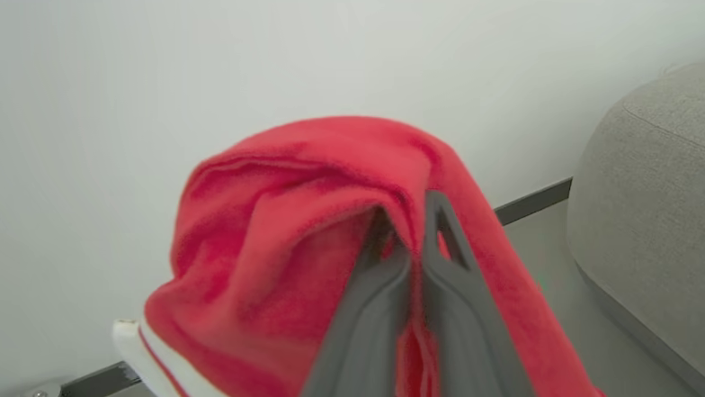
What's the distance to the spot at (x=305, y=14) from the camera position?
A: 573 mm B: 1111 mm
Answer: A
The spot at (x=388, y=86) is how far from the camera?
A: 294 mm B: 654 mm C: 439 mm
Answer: B
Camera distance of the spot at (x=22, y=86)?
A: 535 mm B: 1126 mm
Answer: A
